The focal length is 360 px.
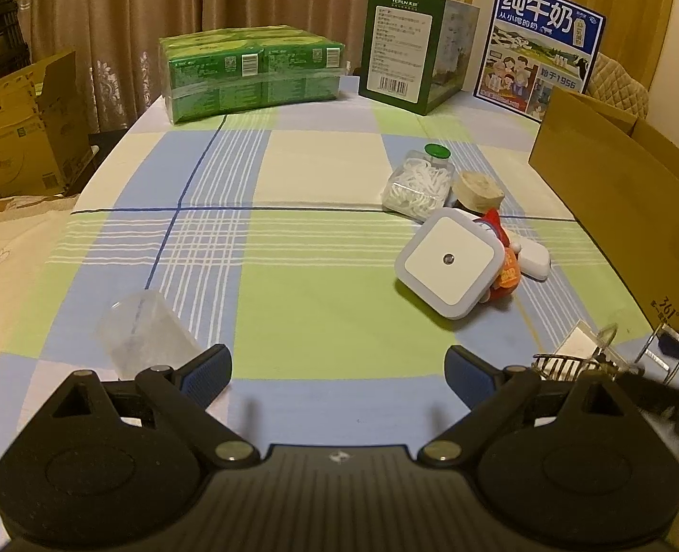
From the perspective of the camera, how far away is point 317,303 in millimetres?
249

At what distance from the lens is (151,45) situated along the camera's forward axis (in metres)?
1.115

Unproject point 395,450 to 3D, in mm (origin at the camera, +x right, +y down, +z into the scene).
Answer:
(11, 33, 62)

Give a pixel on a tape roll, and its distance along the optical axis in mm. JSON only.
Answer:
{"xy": [480, 191], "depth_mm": 315}

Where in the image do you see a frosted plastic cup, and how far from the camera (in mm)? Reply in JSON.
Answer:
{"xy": [144, 336], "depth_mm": 212}

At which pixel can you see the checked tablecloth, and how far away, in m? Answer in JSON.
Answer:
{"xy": [330, 293], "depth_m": 0.257}

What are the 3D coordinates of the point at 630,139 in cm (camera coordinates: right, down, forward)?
(30.2, -13.8, 25.7)

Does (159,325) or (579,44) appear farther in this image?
(579,44)

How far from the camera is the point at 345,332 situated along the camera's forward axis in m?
0.235

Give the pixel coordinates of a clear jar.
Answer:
(420,186)

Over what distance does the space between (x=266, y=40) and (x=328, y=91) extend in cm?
13.0

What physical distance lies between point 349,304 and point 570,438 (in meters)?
0.200

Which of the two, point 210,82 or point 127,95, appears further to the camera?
point 127,95

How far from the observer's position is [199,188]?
333mm

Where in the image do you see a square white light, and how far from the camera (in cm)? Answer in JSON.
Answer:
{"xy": [449, 265], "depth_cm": 23.7}

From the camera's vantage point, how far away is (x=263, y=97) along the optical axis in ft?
1.529

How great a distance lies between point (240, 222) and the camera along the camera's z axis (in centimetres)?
30.3

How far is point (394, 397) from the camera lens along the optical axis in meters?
0.203

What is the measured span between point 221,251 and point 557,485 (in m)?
0.272

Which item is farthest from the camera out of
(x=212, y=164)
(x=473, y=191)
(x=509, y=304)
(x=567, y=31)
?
(x=567, y=31)

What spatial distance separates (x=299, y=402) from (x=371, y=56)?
53.3 cm

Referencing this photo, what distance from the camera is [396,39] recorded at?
18.15 inches
